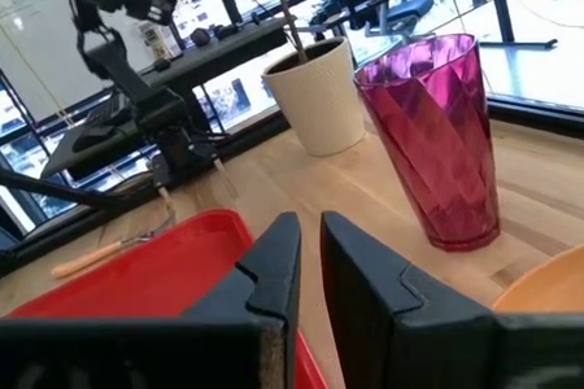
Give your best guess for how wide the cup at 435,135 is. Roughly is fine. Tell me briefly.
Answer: Just about 73 millimetres.
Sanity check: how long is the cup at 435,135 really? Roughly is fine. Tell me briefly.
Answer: Looks like 171 millimetres.
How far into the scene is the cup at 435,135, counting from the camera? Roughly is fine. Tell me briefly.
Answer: Roughly 294 millimetres from the viewpoint.
